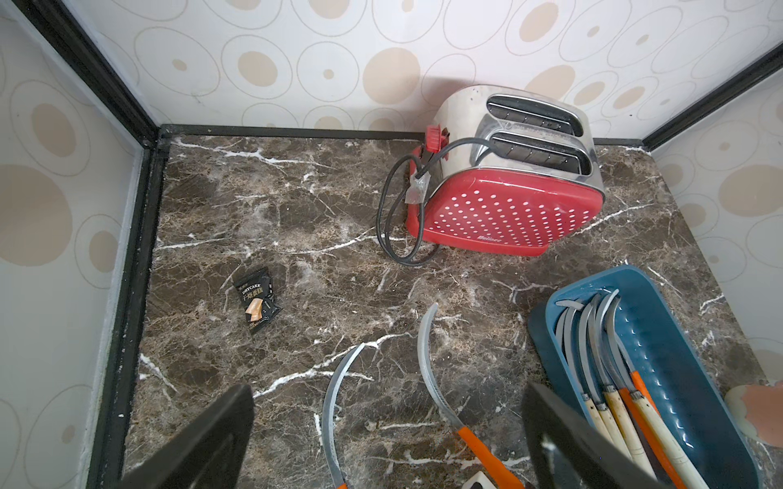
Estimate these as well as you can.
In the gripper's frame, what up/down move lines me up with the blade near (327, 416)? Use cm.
28.7 cm down
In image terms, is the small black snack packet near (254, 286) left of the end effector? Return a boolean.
true
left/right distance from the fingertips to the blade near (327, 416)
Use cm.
8.5 cm to the left
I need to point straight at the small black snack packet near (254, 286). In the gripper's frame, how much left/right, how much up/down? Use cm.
19.8 cm to the left, 14.7 cm down
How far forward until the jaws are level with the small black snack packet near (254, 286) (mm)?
about 272 mm
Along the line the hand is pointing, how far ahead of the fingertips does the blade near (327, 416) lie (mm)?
about 178 mm
